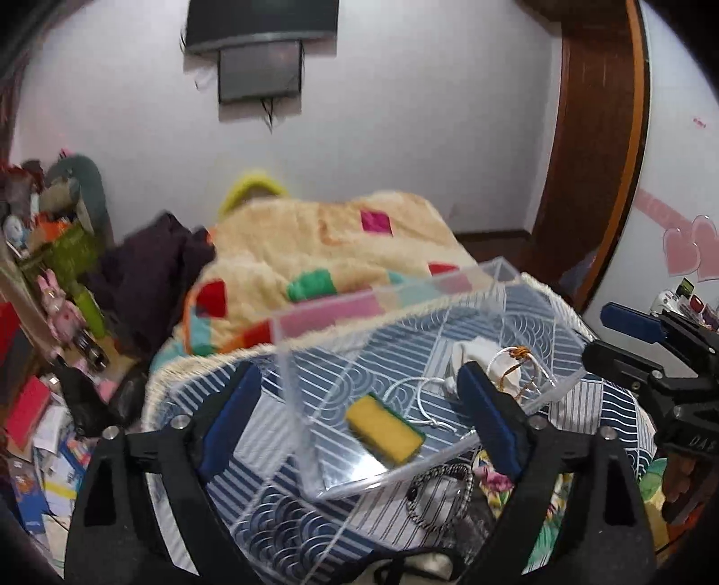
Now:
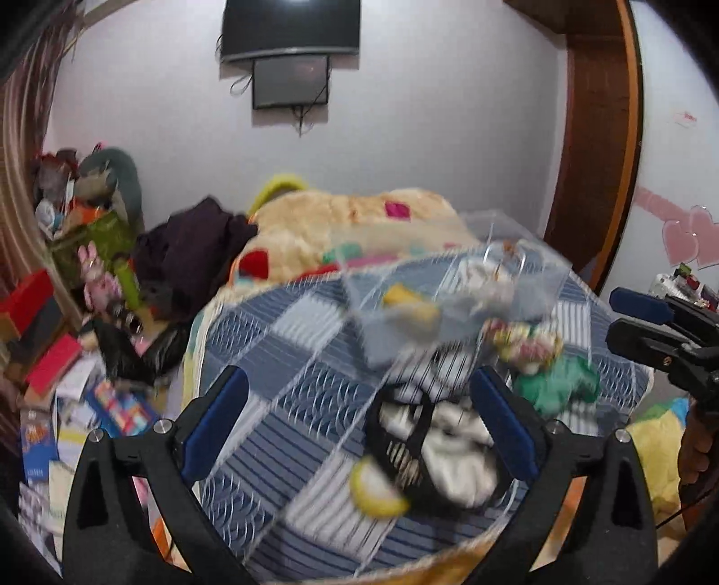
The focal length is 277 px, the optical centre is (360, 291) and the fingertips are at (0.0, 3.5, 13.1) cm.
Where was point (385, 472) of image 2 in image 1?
out of view
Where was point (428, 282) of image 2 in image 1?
[410, 366]
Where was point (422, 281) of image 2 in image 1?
[401, 364]
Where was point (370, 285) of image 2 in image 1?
[335, 371]
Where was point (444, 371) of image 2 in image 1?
[421, 507]
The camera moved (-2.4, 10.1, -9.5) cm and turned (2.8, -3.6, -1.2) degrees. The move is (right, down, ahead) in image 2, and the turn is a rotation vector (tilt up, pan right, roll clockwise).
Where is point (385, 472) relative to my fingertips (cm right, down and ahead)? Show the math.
In image 1: out of view, so can't triangulate
Estimated depth ~ 15.0 cm
Right of the camera ~ 1.6 cm
Down from the camera ~ 11.7 cm
From the fingertips = (right, down, depth) - fingertips = (1.6, 11.7, 15.0) - (0.0, 3.5, 13.1) = (1.6, 8.2, 1.9) cm
Between the fingers? no
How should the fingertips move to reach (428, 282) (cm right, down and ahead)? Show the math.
In image 1: (410, 366)
Lens distortion: small
With the camera's turn undone = (410, 366) rotated by (-2.8, 3.6, 1.2) degrees = (427, 383)
Disparity in y = 383 - 282 = 101 px
Pixels from centre = 383 - 291 = 92 px
Depth = (focal length * move down - pixels from centre * move ahead) / disparity = (277 * 10.1 - 92 * (-9.5)) / 101 = (2797.7 - (-874)) / 101 = 3671.7 / 101 = 36.4 cm
Right of the camera ~ 9.1 cm
Down from the camera ~ -1.1 cm
From the fingertips = (right, down, depth) - fingertips = (9.1, -1.1, 36.4) - (0.0, 3.5, 13.1) = (9.1, -4.6, 23.3) cm
Between the fingers? no
